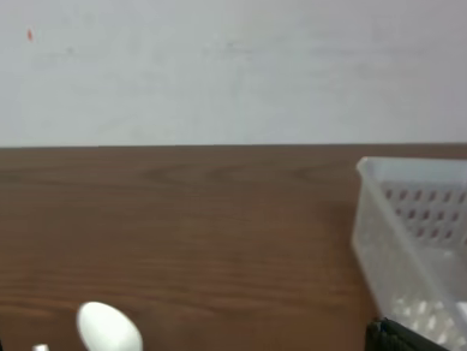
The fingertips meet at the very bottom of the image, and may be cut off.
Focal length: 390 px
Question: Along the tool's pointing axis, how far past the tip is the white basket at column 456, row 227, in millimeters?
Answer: 246

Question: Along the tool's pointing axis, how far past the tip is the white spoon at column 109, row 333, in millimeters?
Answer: 151

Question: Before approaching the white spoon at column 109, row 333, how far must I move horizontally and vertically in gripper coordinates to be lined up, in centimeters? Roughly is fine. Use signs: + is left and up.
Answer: (5, -15)

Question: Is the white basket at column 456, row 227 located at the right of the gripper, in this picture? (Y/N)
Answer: Y

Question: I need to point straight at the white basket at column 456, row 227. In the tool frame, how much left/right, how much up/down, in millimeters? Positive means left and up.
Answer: (-261, -109)

